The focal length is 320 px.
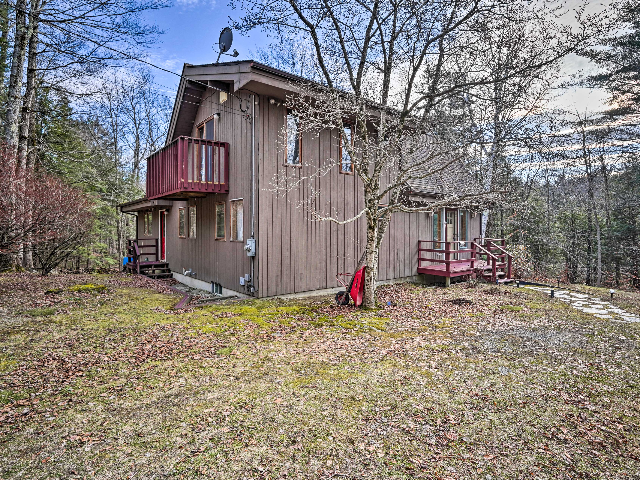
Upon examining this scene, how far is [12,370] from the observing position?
3.74 meters

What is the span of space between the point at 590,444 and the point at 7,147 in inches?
509

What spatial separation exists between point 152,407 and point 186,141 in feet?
22.7

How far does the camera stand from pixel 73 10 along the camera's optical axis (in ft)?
28.0

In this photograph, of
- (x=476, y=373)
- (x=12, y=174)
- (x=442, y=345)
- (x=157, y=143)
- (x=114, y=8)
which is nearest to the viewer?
(x=476, y=373)

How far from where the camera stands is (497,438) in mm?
2724

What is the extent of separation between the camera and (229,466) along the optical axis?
2377mm

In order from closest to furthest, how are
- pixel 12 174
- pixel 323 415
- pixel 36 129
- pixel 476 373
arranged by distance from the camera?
pixel 323 415, pixel 476 373, pixel 12 174, pixel 36 129

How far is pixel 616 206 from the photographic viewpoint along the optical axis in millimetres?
13979

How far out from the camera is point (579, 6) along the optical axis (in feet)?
19.1

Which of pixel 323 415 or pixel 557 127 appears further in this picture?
pixel 557 127

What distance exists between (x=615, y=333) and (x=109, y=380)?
25.8ft

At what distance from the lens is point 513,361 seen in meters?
4.38

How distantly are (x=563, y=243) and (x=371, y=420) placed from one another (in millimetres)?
18361

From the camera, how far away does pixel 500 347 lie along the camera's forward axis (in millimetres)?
4918

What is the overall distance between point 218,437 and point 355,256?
7392 mm

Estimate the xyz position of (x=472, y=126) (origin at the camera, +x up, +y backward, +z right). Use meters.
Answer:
(4.22, -11.95, 5.70)

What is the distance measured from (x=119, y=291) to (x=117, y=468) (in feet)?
24.5

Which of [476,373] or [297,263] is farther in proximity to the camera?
[297,263]

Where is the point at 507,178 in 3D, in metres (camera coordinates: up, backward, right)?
(2.63, -13.83, 8.10)

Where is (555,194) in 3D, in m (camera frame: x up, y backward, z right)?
(2.47, -17.46, 12.83)

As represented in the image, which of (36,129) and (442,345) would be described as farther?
(36,129)

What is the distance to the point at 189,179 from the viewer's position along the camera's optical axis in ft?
27.8
